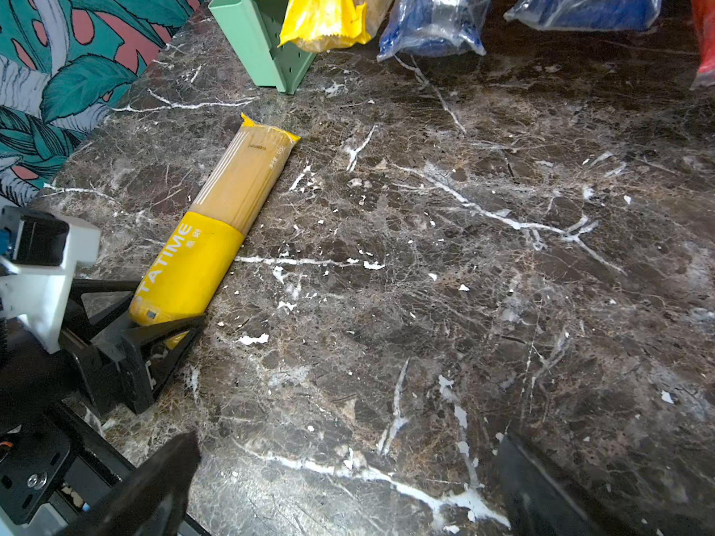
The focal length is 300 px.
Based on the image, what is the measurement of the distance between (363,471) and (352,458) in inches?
0.46

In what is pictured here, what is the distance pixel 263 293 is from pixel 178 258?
9.7 cm

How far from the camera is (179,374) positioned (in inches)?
11.32

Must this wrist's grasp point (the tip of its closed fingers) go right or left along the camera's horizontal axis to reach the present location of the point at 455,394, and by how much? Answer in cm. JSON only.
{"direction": "right", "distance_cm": 8.1}

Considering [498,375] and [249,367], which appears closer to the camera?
[498,375]

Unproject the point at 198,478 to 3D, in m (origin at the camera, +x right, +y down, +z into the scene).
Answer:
(-0.136, 0.167, 0.245)

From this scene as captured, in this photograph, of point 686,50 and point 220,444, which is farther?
point 686,50

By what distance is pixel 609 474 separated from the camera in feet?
0.667

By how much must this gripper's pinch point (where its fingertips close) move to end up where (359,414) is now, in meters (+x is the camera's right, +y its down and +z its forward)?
(0.006, 0.060, 0.152)

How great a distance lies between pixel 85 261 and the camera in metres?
0.217

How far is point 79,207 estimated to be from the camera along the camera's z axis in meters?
0.424

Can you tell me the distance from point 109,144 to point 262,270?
38.4 centimetres

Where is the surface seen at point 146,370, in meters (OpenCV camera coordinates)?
(-0.172, 0.079, 0.236)

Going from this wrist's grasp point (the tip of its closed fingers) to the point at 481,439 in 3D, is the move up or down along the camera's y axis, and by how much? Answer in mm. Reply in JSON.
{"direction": "down", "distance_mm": 66}

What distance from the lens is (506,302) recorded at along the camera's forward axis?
0.859 ft

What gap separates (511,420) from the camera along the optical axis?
22.5cm

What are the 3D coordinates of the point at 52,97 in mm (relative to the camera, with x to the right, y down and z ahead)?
(-508, -266, 487)

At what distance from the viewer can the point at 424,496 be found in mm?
215

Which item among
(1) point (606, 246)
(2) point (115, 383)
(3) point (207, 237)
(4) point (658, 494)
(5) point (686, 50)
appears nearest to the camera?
(4) point (658, 494)

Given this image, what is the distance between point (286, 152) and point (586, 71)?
347mm

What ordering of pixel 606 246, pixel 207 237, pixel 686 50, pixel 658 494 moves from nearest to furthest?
1. pixel 658 494
2. pixel 606 246
3. pixel 207 237
4. pixel 686 50

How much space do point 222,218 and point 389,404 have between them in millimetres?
246

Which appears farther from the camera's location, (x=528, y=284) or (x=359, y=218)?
(x=359, y=218)

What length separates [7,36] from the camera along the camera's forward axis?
0.429 metres

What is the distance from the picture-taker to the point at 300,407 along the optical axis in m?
0.255

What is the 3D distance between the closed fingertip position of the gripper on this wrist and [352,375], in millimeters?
169

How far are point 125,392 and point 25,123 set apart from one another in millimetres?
513
